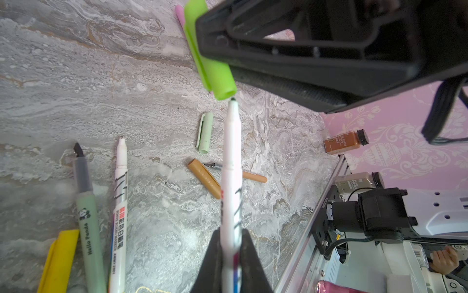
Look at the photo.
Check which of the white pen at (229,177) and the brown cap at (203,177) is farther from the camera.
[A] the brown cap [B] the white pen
A
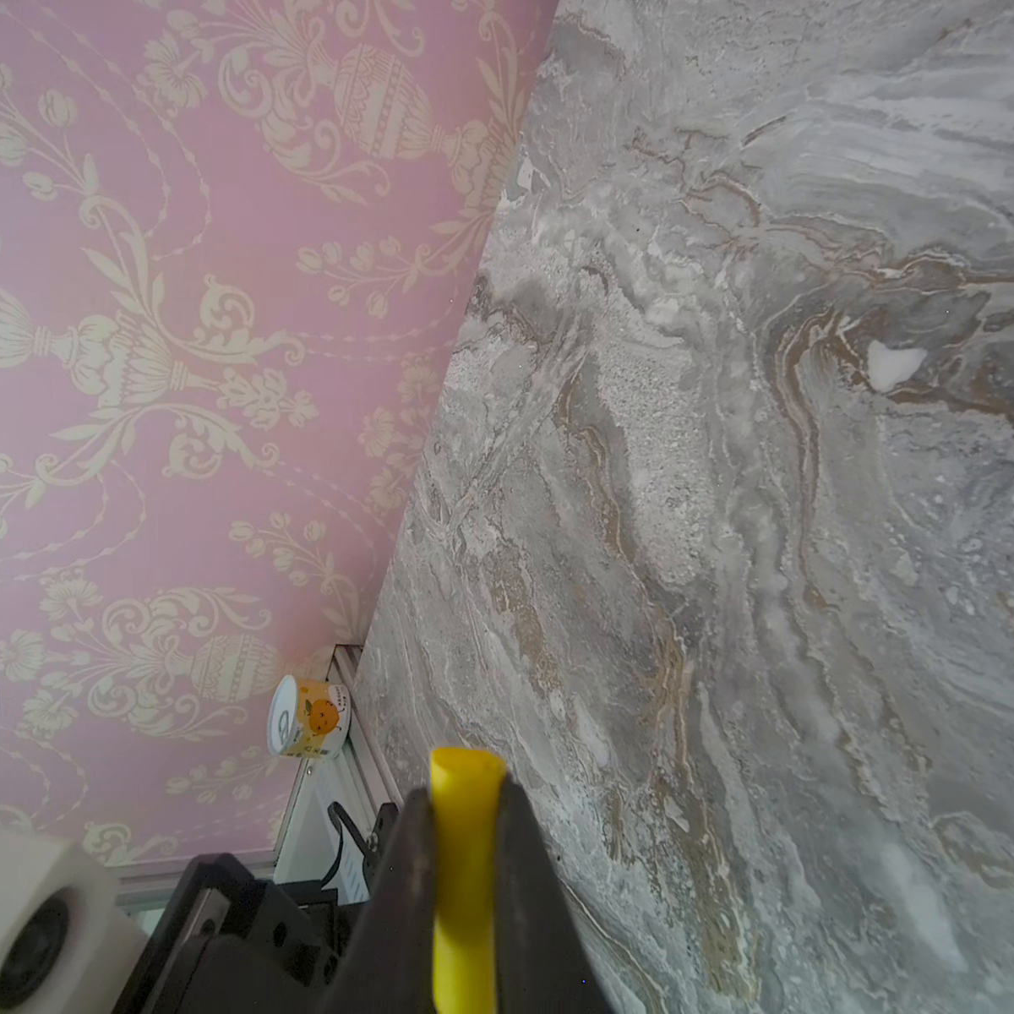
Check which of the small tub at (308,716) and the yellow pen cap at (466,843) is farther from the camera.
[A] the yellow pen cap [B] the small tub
B
